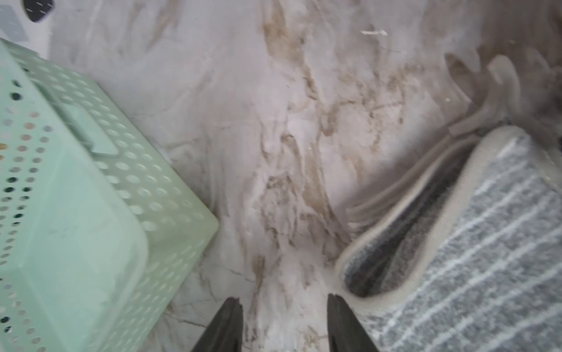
[request] How far away does the spot at pixel x=336, y=71 sit from the point where this was shot? I need it in cm.
[reply] 16.0 cm.
[request] 30 cm — is the spot at pixel x=276, y=123 closer than that to the camera? Write 1 for yes and 0 for no.
[reply] 1
[request] The spot at pixel x=336, y=71 is how far from the spot at pixel x=151, y=238? I need it in cm.
[reply] About 15.9 cm apart.
[request] Estimate the distance between the camera and the spot at pixel x=151, y=238. I need it in cm.
[reply] Roughly 13.4 cm.
[request] What's the camera's distance to the spot at pixel x=155, y=72? I need it in cm.
[reply] Roughly 22.4 cm.
